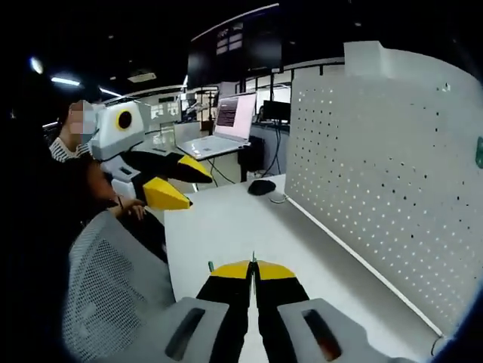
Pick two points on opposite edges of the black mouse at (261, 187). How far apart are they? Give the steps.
True size ≈ 9.3 cm
Endpoints: (248, 187), (275, 187)
Size in the image = 275 − 248 = 27 px
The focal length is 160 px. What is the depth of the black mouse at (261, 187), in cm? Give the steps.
Depth = focal length × true size / size in the image = 160 × 9.3 / 27 = 55.1 cm
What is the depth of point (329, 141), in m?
0.316
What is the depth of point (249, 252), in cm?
32.2
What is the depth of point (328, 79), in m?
0.263
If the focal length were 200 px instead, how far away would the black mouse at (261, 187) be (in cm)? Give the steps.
Depth = focal length × true size / size in the image = 200 × 9.3 / 27 = 68.9 cm
